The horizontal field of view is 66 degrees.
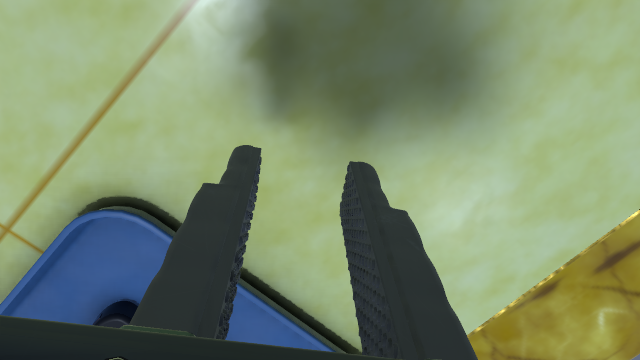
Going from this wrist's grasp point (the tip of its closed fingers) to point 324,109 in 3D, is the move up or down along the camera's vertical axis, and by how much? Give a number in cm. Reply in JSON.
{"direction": "up", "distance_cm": 4.0}

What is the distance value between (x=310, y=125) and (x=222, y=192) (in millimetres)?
135

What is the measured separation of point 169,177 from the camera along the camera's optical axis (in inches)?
11.50

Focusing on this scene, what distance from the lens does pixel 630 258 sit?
327 millimetres

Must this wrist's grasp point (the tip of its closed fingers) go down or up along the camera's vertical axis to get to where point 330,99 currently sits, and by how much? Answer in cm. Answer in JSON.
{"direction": "up", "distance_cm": 4.5}

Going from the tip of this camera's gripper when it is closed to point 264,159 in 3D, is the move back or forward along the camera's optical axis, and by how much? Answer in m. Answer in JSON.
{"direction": "forward", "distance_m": 0.081}

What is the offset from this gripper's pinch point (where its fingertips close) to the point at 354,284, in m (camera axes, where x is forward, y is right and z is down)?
(-0.055, 0.018, 0.032)

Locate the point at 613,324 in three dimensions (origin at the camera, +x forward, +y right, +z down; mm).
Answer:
(351, 209, 103)

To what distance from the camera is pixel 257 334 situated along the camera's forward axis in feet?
1.119

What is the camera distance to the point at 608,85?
27.7cm

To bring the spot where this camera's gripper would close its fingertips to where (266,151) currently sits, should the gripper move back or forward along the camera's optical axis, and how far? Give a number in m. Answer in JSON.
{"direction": "forward", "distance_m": 0.079}

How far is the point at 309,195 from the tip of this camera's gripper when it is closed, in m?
0.092

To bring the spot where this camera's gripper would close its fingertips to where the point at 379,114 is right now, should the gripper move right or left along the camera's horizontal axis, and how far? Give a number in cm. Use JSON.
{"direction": "right", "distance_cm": 4.2}

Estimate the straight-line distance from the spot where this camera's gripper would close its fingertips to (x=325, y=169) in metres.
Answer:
0.086

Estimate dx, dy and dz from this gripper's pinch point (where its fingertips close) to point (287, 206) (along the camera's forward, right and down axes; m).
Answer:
(0.095, -0.012, 0.016)

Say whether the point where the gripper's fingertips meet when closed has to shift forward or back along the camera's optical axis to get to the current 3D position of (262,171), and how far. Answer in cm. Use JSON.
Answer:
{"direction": "forward", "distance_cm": 8.4}

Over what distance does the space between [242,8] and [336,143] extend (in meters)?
0.090

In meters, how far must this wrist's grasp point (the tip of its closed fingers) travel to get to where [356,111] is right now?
0.085

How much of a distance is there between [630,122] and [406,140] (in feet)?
0.429

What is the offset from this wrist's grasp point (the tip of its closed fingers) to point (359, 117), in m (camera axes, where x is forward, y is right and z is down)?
(0.072, 0.030, -0.036)
